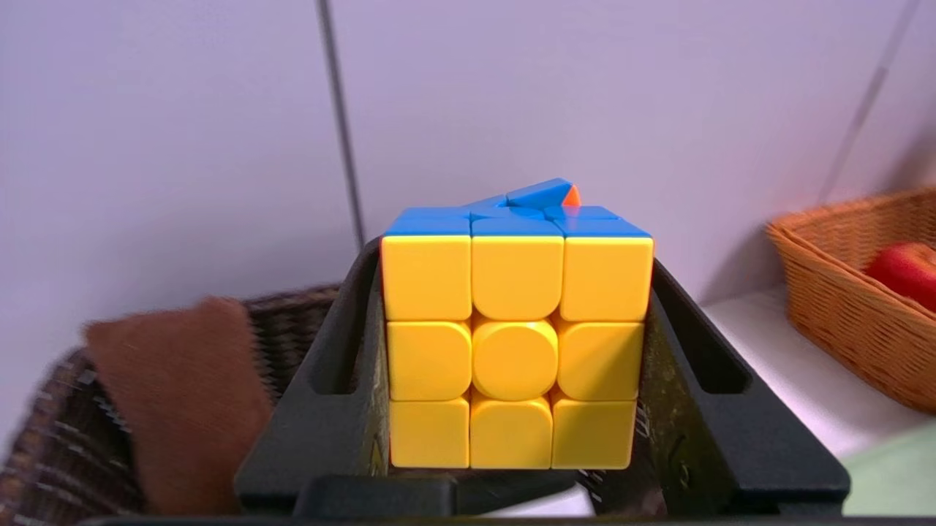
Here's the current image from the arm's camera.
Please work out how wide the puzzle cube is. I'd estimate 0.021 m.
Between the puzzle cube at (516, 351) and the brown cloth at (183, 401), how far is it? About 0.175 m.
